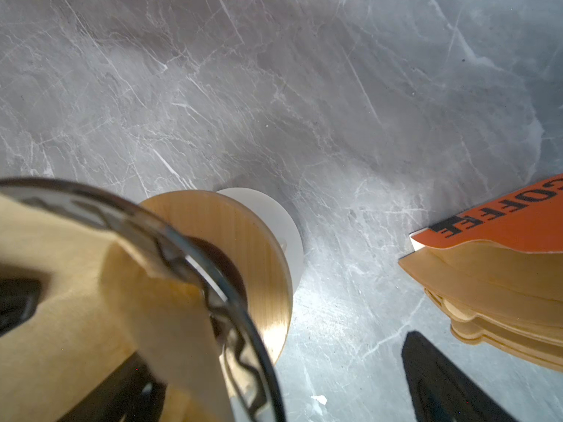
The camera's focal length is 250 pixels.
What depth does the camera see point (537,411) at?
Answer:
19.6 centimeters
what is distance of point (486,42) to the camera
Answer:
17.1 centimeters
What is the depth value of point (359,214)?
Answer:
20.1 centimeters
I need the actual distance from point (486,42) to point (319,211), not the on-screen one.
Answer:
16.7 centimeters
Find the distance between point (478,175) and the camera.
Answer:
18.3 centimeters
